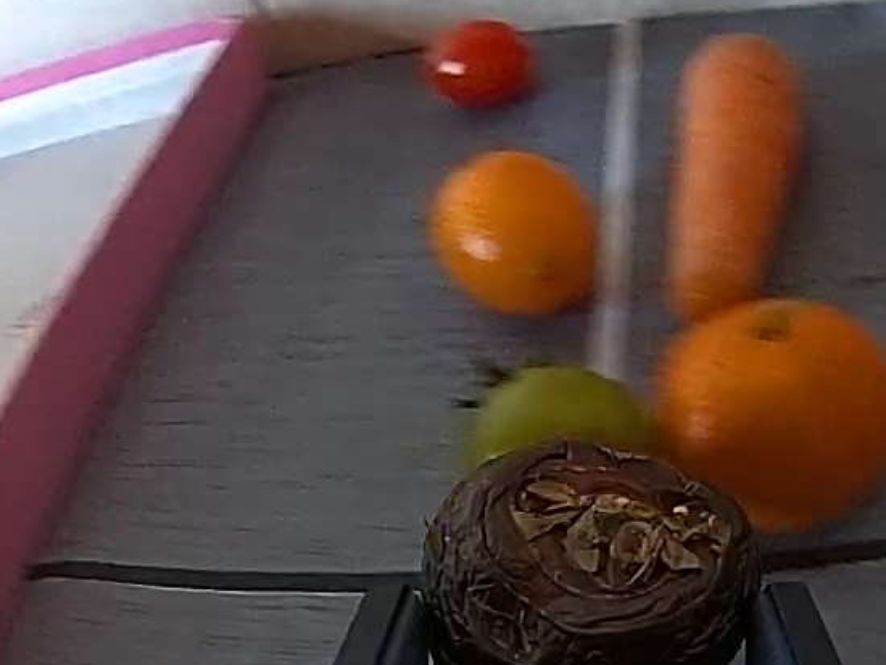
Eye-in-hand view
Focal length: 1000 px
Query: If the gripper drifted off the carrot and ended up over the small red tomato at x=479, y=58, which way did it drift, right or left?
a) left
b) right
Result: a
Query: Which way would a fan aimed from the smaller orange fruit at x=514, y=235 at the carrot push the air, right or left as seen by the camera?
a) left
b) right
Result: b
